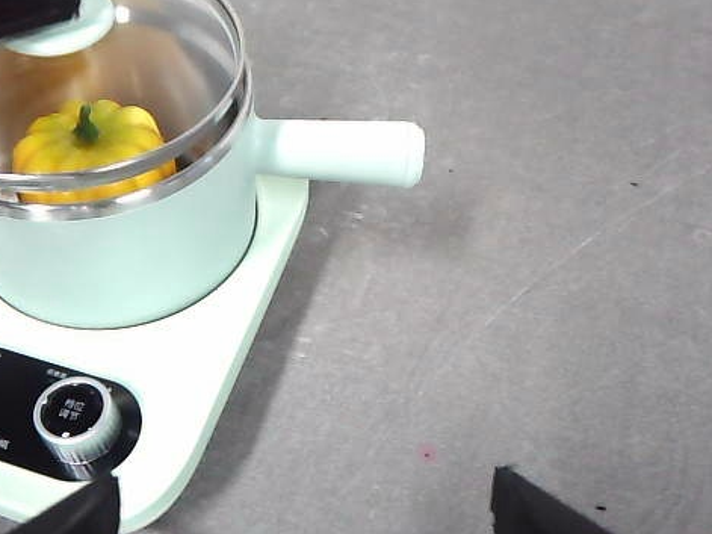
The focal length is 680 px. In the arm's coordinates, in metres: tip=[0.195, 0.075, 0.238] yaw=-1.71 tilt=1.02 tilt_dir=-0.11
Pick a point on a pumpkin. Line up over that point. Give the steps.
Pumpkin: pixel (94, 138)
Spot straight below the gripper: below the image
Error right in the image: about -0.108 m
Error up in the image: about 0.228 m
Image right, in the arm's axes = (cos(yaw), sin(yaw)) = (cos(-1.71), sin(-1.71)) = (-0.139, -0.990)
Image up, in the arm's axes = (-sin(yaw), cos(yaw)) = (0.990, -0.139)
Move = error right * image right + error up * image up = -0.108 * (-0.139, -0.990) + 0.228 * (0.990, -0.139) = (0.241, 0.075) m
New position = tip + move = (0.195, 0.075) + (0.241, 0.075) = (0.436, 0.150) m
Distance to move = sqrt(0.241^2 + 0.075^2) = 0.252 m
Lined up before the move (within 0.02 m)? 0.252 >= 0.02, so no
